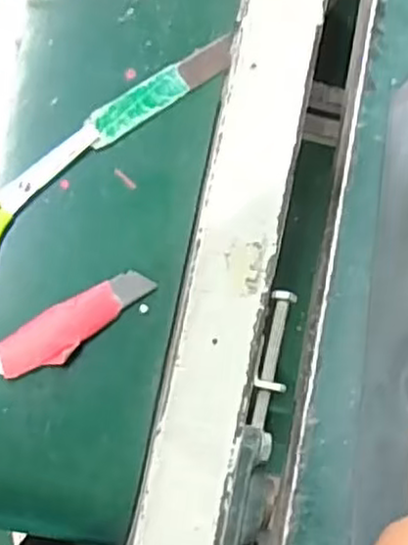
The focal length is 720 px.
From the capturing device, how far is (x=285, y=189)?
433 millimetres

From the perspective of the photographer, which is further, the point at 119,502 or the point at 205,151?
the point at 205,151

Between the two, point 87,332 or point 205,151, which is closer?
point 87,332

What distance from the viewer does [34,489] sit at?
388mm

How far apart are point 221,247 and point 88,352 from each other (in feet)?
0.323

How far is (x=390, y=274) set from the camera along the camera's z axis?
0.425 m

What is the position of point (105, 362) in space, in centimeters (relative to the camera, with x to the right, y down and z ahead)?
(-5.6, 5.1, 40.2)

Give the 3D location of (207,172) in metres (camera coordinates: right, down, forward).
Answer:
(0.002, -0.058, 0.432)

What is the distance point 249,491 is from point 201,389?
2.68 inches

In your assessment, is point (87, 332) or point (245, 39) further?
point (245, 39)

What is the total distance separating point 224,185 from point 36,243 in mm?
114

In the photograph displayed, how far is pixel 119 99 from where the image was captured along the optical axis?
427 millimetres

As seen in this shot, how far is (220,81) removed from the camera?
0.445 metres

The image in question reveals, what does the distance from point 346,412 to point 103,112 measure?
9.06 inches

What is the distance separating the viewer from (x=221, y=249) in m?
0.420

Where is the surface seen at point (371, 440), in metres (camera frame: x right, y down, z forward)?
(0.098, 0.098, 0.414)

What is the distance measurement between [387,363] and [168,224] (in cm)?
14.9

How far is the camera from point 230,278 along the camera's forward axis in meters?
0.417

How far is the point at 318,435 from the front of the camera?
43.1 cm

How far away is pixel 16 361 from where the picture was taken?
1.258 ft

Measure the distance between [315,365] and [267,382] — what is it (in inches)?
1.25
